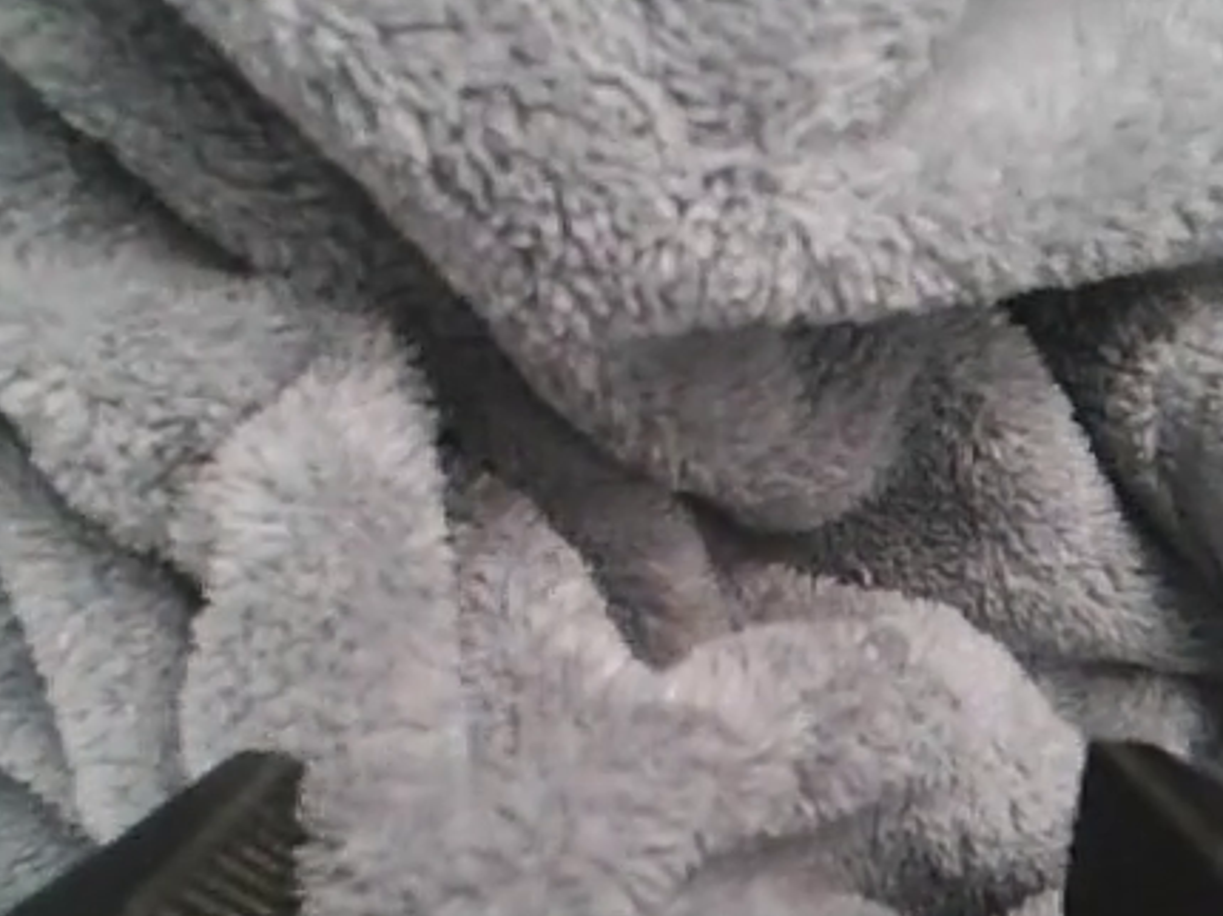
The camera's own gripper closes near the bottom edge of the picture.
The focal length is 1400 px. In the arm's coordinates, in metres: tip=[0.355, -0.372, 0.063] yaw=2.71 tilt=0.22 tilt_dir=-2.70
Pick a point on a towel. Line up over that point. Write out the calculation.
Towel: at (721, 479)
Going straight down, the gripper lands at: (702, 904)
Gap right in the picture ≈ 0.009 m
Gap up in the picture ≈ 0.030 m
Picture right, in the arm's axes = (cos(yaw), sin(yaw)) = (cos(2.71), sin(2.71)) = (-0.908, 0.418)
Picture up, in the arm's axes = (-sin(yaw), cos(yaw)) = (-0.418, -0.908)
Move = gap right × picture right + gap up × picture up = 0.009 × (-0.908, 0.418) + 0.030 × (-0.418, -0.908) = (-0.021, -0.023) m
Goal = tip + move = (0.355, -0.372) + (-0.021, -0.023) = (0.334, -0.395) m
Distance to move = √((-0.021)² + (-0.023)²) = 0.031 m
Lined up before moving (within 0.02 m)? 0.031 ≥ 0.02, so no
